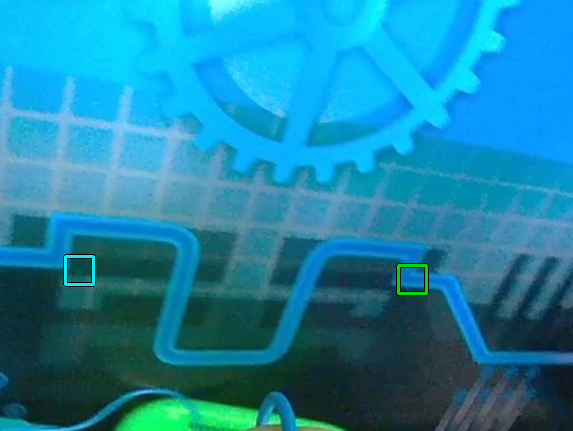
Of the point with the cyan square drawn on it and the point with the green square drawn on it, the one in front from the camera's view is the point with the cyan square drawn on it.
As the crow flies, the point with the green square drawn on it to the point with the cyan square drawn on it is 31.2 cm.
